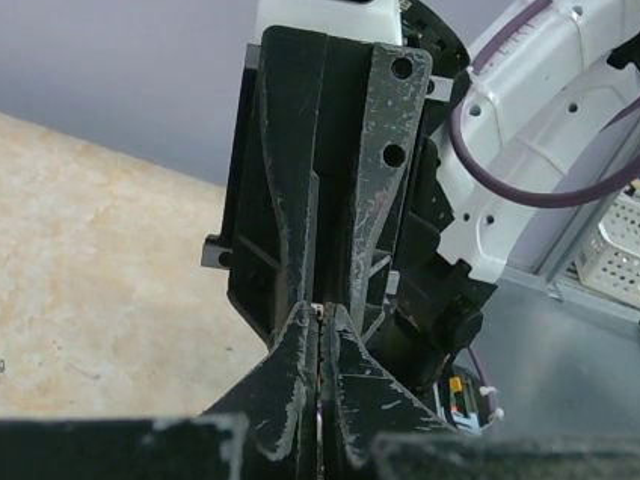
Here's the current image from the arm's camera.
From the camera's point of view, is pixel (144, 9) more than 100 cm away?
No
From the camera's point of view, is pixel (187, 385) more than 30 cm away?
Yes
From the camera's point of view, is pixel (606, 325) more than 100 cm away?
No
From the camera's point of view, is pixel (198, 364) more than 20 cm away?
Yes
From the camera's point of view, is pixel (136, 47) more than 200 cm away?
No
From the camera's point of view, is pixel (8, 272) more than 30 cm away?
Yes
